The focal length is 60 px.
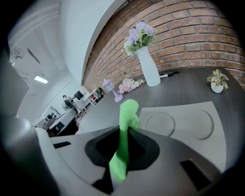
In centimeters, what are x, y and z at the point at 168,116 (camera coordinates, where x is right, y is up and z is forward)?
(12.4, -5.0, 13.2)

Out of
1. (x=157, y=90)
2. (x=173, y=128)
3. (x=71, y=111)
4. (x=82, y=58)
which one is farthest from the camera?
(x=82, y=58)

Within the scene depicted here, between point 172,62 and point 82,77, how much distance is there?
8.786 ft

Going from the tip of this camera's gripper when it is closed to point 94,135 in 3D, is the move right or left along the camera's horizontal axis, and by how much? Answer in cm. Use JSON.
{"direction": "left", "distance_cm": 2.7}

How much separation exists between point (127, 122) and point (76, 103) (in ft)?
14.705

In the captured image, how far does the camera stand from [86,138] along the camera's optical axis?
0.045 meters

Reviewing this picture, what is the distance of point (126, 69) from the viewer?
26.43 inches

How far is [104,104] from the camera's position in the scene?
1.770 ft

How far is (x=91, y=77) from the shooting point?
1.524 m

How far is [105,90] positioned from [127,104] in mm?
1567

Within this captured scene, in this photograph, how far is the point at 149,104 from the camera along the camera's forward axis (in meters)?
0.269

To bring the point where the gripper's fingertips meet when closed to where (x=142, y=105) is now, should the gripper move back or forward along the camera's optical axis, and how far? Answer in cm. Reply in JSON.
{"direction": "forward", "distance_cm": 17.6}

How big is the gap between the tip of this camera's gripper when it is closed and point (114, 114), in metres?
0.259

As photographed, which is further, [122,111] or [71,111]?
[71,111]

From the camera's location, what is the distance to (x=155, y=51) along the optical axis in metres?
0.358

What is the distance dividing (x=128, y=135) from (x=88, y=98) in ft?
6.879

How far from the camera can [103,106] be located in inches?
20.44

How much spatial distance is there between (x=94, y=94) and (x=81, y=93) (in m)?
2.366

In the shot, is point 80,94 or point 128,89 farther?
point 80,94

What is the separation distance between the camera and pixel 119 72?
2.557 feet

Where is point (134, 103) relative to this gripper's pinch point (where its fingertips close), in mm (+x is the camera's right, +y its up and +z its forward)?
(29, 42, 13)

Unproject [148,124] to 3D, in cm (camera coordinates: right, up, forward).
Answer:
(7.0, -7.5, 15.2)

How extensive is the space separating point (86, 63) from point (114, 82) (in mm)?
821

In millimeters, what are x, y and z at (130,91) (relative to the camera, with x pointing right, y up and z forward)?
(50, 52, 467)

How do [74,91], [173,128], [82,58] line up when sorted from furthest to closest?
1. [74,91]
2. [82,58]
3. [173,128]

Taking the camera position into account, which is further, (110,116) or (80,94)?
(80,94)

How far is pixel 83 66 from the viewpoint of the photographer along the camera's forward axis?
3.531ft
